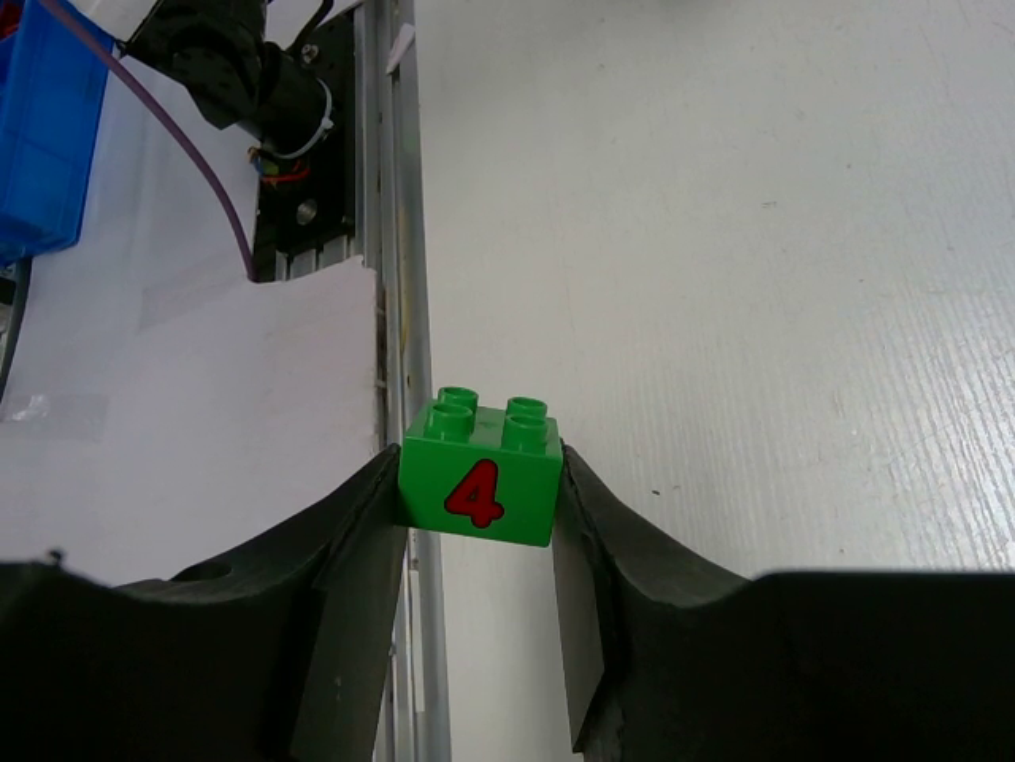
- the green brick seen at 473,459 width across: 3.1 centimeters
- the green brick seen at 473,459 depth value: 12.2 centimeters
